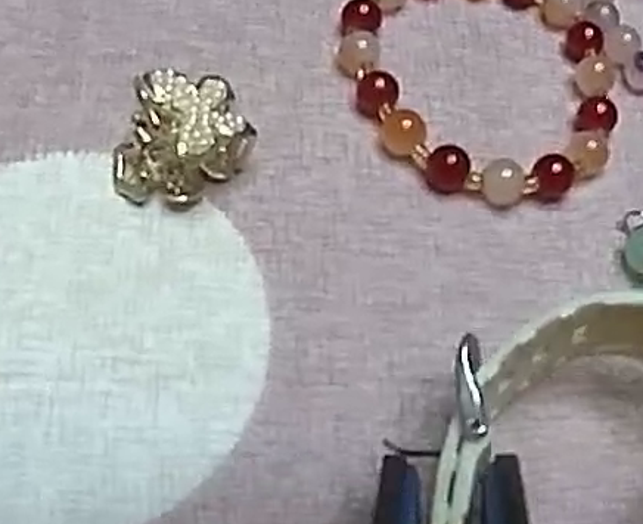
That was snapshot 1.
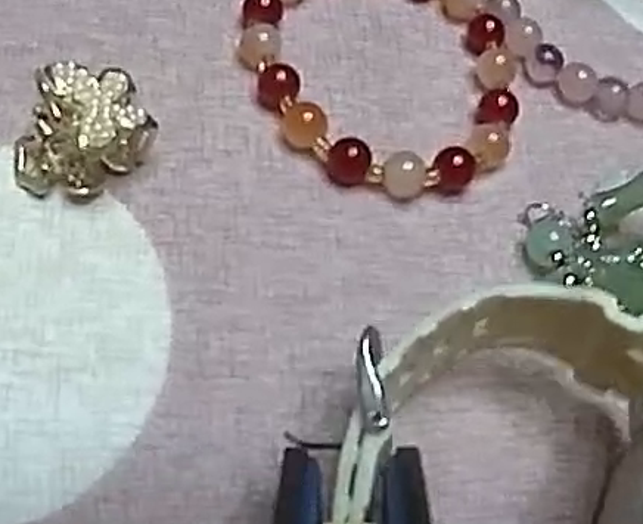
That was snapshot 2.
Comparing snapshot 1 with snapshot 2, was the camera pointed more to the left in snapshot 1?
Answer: Yes.
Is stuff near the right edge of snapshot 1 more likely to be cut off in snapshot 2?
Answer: No.
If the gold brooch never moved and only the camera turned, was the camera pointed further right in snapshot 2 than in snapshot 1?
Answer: Yes.
